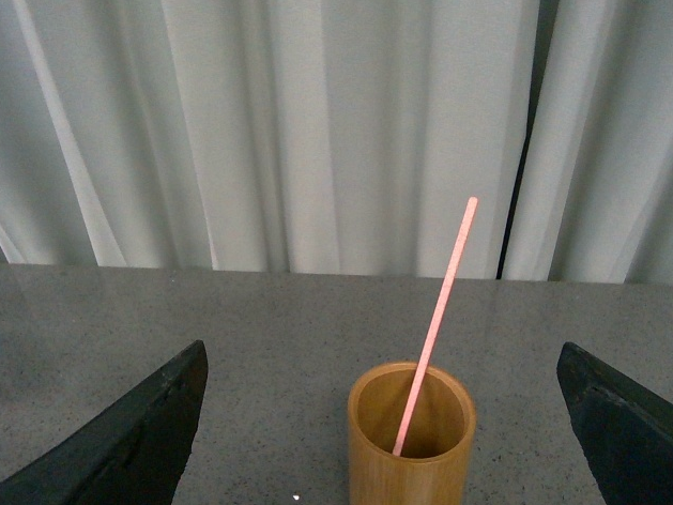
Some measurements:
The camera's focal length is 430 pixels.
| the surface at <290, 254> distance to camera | 66.8 centimeters |
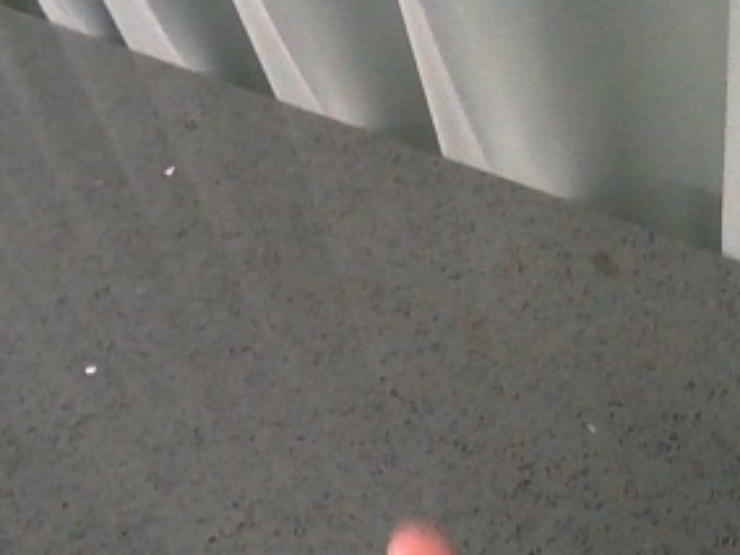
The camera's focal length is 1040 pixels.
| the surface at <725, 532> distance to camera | 34.2 centimeters |
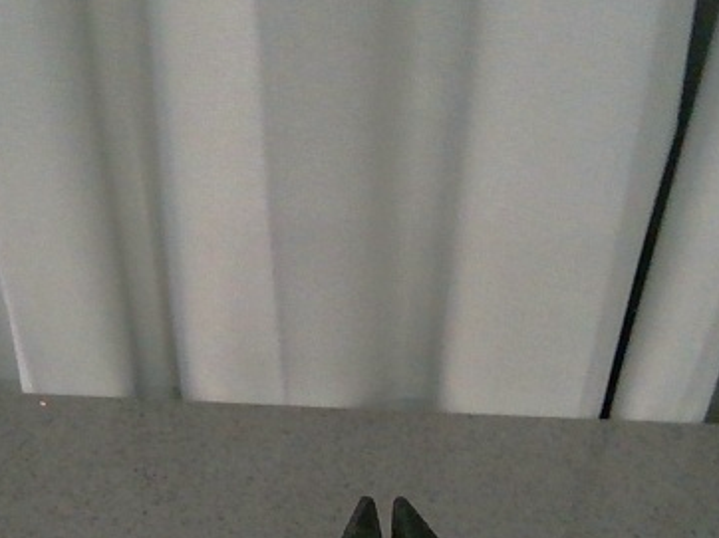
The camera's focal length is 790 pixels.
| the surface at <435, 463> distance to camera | 53.3 centimeters |
